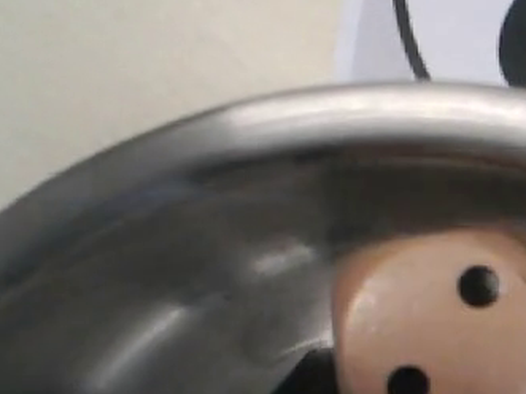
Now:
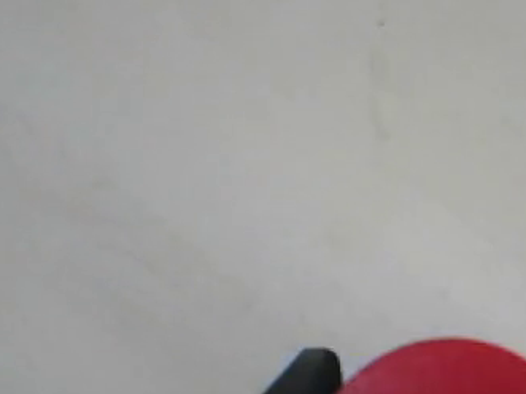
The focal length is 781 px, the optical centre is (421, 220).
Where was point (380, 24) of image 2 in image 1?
out of view
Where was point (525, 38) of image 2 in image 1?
out of view
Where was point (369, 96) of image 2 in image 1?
out of view
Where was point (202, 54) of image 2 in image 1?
out of view
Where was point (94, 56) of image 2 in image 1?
out of view
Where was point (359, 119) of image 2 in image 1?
out of view
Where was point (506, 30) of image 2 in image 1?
out of view
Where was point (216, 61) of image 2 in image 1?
out of view
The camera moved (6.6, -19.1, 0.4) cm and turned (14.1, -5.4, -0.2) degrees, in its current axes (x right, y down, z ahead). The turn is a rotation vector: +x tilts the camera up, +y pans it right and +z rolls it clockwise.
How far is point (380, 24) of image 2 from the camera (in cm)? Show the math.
Match in image 1: out of view, so can't triangulate
Estimated depth ≈ 22.9 cm
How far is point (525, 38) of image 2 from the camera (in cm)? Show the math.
Match in image 1: out of view, so can't triangulate
Estimated depth ≈ 21.8 cm
